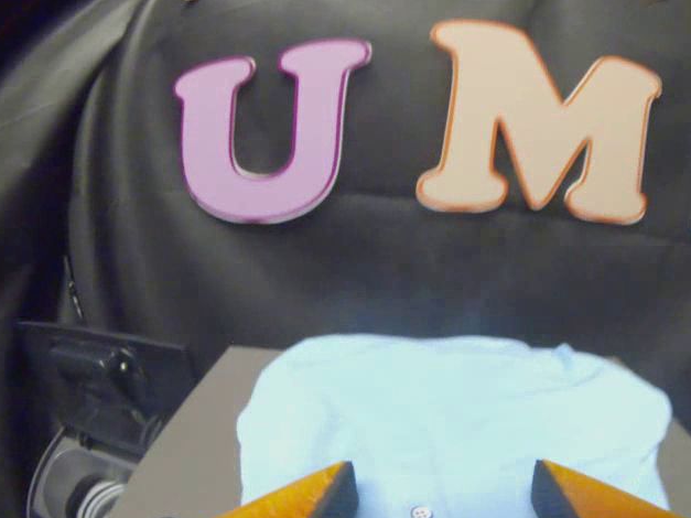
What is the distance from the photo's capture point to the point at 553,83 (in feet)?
1.179

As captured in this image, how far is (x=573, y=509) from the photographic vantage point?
0.069 m

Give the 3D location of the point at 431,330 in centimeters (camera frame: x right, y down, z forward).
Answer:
(11.9, 11.4, 48.5)

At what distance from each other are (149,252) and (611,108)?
0.717 m

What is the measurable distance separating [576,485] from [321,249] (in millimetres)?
431

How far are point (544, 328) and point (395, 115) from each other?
397 mm

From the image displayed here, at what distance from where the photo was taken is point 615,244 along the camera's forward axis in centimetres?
39.6

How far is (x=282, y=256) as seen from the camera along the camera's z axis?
50.0 cm

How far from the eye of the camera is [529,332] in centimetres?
45.5

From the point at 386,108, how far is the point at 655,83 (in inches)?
15.04

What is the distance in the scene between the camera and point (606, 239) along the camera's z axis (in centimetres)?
39.8

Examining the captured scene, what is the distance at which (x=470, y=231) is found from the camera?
1.439 ft

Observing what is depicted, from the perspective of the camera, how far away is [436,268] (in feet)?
1.511

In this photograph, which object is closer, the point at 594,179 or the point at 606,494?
the point at 606,494

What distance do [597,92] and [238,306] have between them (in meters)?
0.614

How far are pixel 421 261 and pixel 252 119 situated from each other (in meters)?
0.328

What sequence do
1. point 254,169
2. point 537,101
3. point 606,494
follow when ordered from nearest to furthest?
point 606,494
point 537,101
point 254,169

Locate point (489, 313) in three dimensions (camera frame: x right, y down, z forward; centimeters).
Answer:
(19.7, 8.4, 46.1)

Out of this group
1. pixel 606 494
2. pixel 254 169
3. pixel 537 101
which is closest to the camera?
pixel 606 494

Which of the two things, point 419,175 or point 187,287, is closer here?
point 419,175

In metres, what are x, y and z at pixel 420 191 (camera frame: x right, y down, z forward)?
(0.088, -0.098, 0.438)

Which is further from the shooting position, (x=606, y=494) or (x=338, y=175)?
(x=338, y=175)

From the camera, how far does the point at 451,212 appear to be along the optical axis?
438mm
